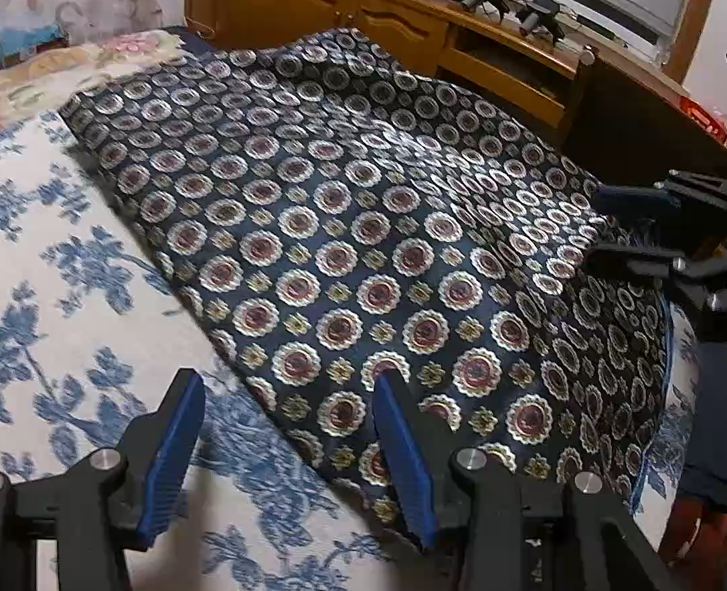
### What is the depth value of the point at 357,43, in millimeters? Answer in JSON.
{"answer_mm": 294}

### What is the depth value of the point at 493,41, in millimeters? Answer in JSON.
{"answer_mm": 1058}

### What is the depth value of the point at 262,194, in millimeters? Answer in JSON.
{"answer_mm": 180}

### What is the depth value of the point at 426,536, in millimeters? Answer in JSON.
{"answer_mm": 67}

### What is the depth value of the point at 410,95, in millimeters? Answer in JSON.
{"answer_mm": 261}

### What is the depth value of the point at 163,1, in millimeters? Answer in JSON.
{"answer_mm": 1518}

